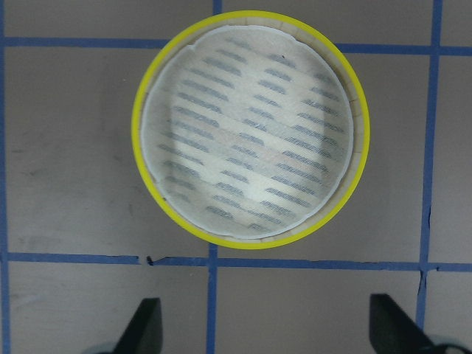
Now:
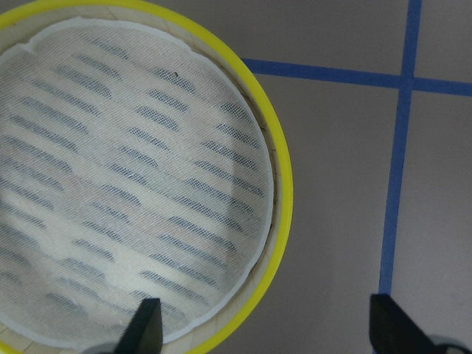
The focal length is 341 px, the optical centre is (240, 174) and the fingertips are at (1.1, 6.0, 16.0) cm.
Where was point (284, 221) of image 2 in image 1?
[364, 146]
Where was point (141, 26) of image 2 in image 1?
[263, 27]
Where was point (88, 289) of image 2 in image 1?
[233, 201]
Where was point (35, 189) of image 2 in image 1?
[196, 139]
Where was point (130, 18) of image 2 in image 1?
[257, 23]
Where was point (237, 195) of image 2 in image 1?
[327, 133]
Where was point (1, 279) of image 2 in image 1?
[179, 198]
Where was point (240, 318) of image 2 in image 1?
[334, 211]
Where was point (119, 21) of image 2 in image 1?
[249, 25]
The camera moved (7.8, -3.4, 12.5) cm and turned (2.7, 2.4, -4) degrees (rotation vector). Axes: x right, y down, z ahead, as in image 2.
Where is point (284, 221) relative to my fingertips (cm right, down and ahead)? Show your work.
Same point in image 1: (364, 146)
Lens distortion: small
Without the rotation = (364, 146) rotated by (-2.7, -2.4, 4) degrees = (349, 170)
Disparity in x = 349 - 284 = 65 px
Pixels from centre = 349 - 240 = 109 px
Depth = (focal length * move right - pixels from centre * move ahead) / disparity = (341 * 7.8 - 109 * 12.5) / 65 = (2659.8 - 1362.5) / 65 = 1297.3 / 65 = 20.0 cm
Right of the camera = (x - centre x) * depth / focal length = (284 - 240) * 20.0 / 341 = 2.6 cm
Down from the camera = (y - centre y) * depth / focal length = (221 - 174) * 20.0 / 341 = 2.8 cm
From the fingertips = (right, down, depth) - fingertips = (2.6, 2.8, 20.0) - (1.1, 6.0, 16.0) = (1.5, -3.2, 4.0) cm
Between the fingers? no
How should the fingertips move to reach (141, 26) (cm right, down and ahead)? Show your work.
Same point in image 1: (263, 27)
Lens distortion: small
Without the rotation = (263, 27) rotated by (-2.7, -2.4, 4) degrees = (258, 47)
Disparity in x = 258 - 141 = 117 px
Pixels from centre = 258 - 240 = 18 px
Depth = (focal length * move right - pixels from centre * move ahead) / disparity = (341 * 7.8 - 18 * 12.5) / 117 = (2659.8 - 225) / 117 = 2434.8 / 117 = 20.8 cm
Right of the camera = (x - centre x) * depth / focal length = (141 - 240) * 20.8 / 341 = -6.0 cm
Down from the camera = (y - centre y) * depth / focal length = (26 - 174) * 20.8 / 341 = -9.0 cm
From the fingertips = (right, down, depth) - fingertips = (-6.0, -9.0, 20.8) - (1.1, 6.0, 16.0) = (-7.1, -15.0, 4.8) cm
Between the fingers? no
